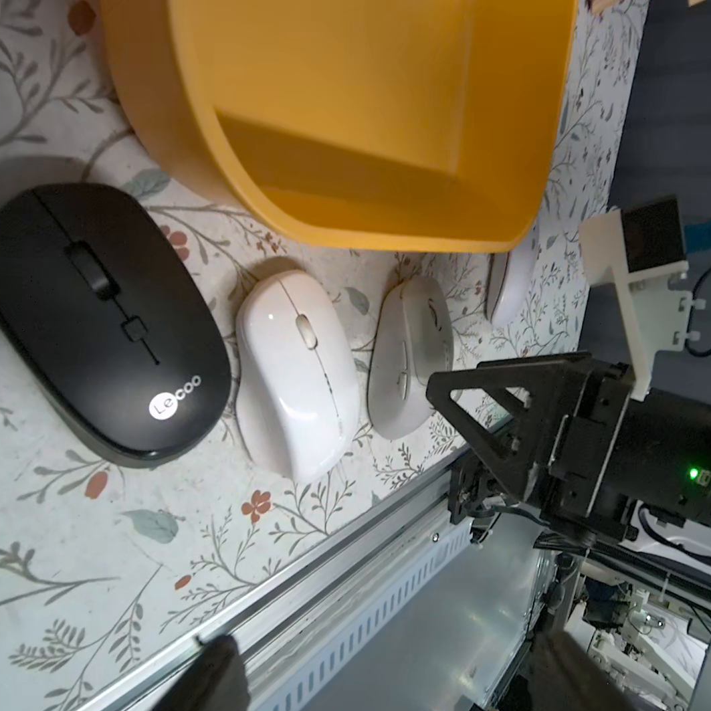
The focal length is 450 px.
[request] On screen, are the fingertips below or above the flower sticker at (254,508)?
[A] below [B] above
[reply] [A] below
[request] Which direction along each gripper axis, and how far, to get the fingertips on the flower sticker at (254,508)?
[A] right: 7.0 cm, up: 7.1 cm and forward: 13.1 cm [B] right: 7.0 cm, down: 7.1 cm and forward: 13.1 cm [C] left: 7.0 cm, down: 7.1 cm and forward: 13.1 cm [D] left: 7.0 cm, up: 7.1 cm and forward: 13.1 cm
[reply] [C] left: 7.0 cm, down: 7.1 cm and forward: 13.1 cm
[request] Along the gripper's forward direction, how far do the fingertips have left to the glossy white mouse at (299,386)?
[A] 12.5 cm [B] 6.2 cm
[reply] [A] 12.5 cm
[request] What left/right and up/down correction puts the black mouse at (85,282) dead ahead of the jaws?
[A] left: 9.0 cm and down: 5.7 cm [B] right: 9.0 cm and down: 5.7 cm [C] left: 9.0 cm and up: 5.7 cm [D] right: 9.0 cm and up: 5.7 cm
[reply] [C] left: 9.0 cm and up: 5.7 cm
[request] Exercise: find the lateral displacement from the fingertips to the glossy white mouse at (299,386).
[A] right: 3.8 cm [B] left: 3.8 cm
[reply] [B] left: 3.8 cm
